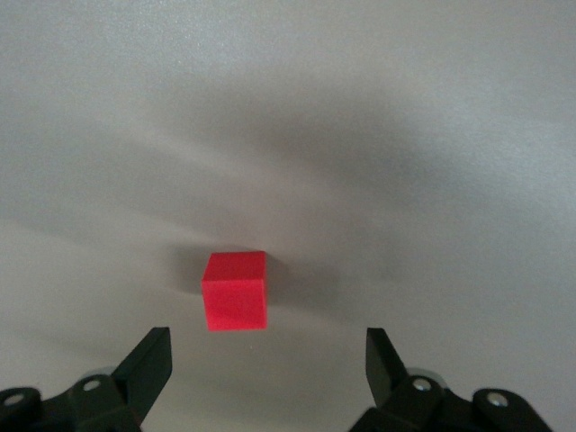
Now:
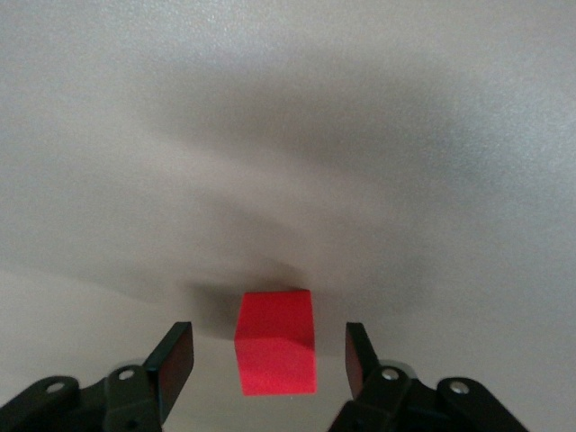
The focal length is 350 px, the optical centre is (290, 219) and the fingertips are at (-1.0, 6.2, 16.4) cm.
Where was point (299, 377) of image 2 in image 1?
[252, 315]
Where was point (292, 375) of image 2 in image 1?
[247, 314]
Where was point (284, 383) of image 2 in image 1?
[241, 320]
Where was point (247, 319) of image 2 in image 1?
[212, 270]
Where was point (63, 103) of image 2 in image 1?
[70, 95]
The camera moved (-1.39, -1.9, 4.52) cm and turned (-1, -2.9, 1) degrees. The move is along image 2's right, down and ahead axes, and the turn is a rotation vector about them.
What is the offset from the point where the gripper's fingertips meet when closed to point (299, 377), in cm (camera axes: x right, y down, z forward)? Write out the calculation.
In image 1: (252, 315)
Lens distortion: small
With the camera's turn undone = (252, 315) rotated by (1, 2.9, -1) degrees = (272, 309)
Shift in y = 309 - 377 = -68 px
Pixels from centre = 309 - 219 = 90 px
Depth = (focal length × move down - pixels from centre × move ahead) / shift = (350 × (-1.9) - 90 × 4.52) / (-68) = (-665 - 406.8) / (-68) = -1071.8 / (-68) = 15.8 cm
Right of the camera = (x - centre x) × depth / focal length = (299 - 290) × 15.8 / 350 = 0.4 cm
Down from the camera = (y - centre y) × depth / focal length = (377 - 219) × 15.8 / 350 = 7.1 cm
From the fingertips = (right, down, depth) - fingertips = (0.4, 7.1, 15.8) - (-1.0, 6.2, 16.4) = (1.4, 0.9, -0.6) cm
If I closed now, would that point be between the fingertips? yes
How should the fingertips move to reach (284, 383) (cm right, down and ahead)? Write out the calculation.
In image 1: (241, 320)
Lens distortion: small
With the camera's turn undone = (241, 320) rotated by (1, 2.9, -1) degrees = (261, 314)
Shift in y = 314 - 383 = -69 px
Pixels from centre = 314 - 219 = 95 px
Depth = (focal length × move down - pixels from centre × move ahead) / shift = (350 × (-1.9) - 95 × 4.52) / (-69) = (-665 - 429.4) / (-69) = -1094.4 / (-69) = 15.9 cm
Right of the camera = (x - centre x) × depth / focal length = (284 - 290) × 15.9 / 350 = -0.3 cm
Down from the camera = (y - centre y) × depth / focal length = (383 - 219) × 15.9 / 350 = 7.5 cm
From the fingertips = (right, down, depth) - fingertips = (-0.3, 7.5, 15.9) - (-1.0, 6.2, 16.4) = (0.7, 1.3, -0.5) cm
If I closed now, would that point be between the fingertips? maybe
